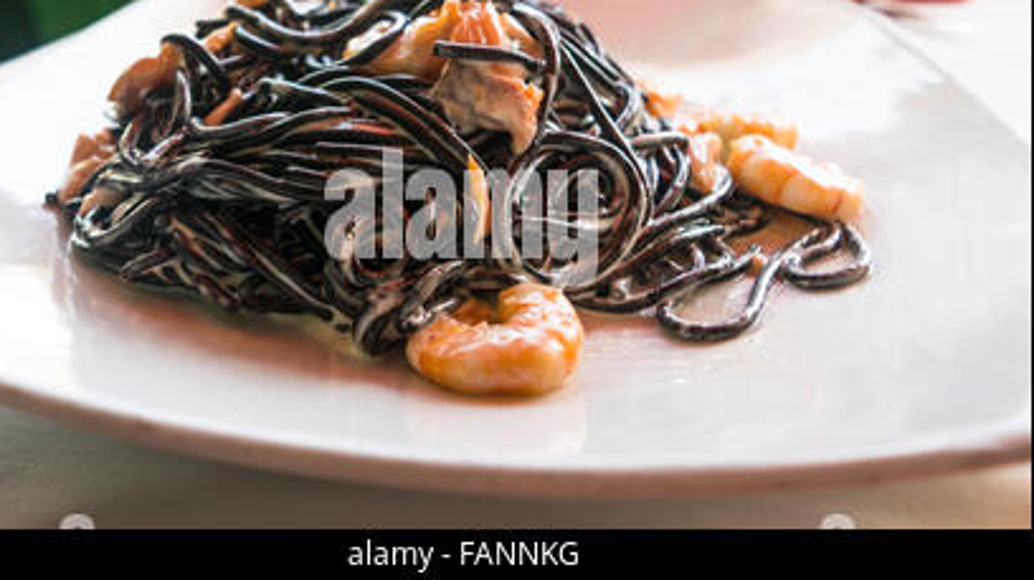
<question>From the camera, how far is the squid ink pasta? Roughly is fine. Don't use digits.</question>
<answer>Forty centimetres.</answer>
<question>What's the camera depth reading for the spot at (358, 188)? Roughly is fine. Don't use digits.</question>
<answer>Thirty-nine centimetres.</answer>
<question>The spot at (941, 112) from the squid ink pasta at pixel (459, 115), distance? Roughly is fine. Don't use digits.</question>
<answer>Fourteen centimetres.</answer>
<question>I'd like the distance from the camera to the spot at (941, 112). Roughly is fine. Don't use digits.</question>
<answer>Forty-eight centimetres.</answer>
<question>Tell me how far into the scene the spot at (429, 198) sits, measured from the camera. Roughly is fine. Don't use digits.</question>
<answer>Thirty-nine centimetres.</answer>
